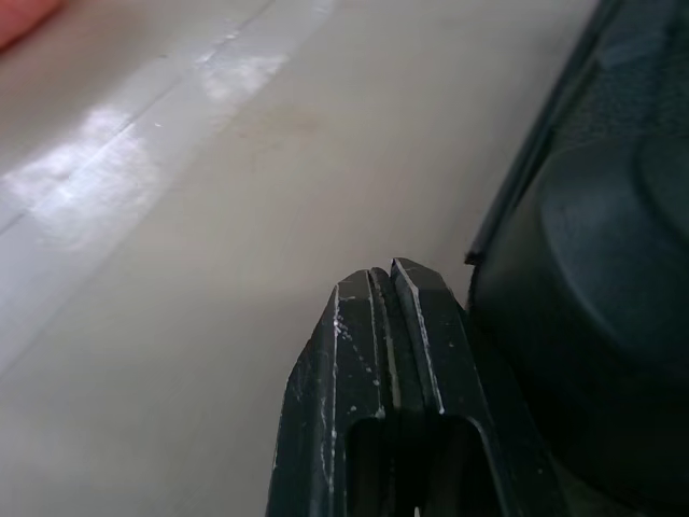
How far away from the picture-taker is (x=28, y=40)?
156mm

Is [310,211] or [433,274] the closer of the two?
[433,274]

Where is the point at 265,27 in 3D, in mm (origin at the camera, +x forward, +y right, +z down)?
(160, -30, -88)

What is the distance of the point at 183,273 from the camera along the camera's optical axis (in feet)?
0.369

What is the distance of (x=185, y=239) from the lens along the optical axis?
0.118 meters

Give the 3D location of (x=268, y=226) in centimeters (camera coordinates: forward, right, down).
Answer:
(12.0, -2.1, -0.9)

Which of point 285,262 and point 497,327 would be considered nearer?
point 497,327

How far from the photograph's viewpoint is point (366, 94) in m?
0.143

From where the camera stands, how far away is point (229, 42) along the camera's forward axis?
156 millimetres

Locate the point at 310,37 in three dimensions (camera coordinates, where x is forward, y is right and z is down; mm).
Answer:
(157, -13, -83)

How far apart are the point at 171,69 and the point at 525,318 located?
0.146 metres

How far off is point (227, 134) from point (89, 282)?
0.200ft

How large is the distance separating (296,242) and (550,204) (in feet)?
0.230

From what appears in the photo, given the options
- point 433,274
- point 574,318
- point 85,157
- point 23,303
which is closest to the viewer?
point 574,318

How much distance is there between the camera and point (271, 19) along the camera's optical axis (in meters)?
0.163

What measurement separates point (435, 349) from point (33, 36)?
0.187 m

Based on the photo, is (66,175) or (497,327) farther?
(66,175)

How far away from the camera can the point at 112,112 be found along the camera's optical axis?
141 mm

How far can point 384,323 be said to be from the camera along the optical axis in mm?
70

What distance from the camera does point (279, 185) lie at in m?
0.127

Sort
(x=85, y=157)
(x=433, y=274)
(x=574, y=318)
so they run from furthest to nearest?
1. (x=85, y=157)
2. (x=433, y=274)
3. (x=574, y=318)

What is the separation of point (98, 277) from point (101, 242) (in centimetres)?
1.1
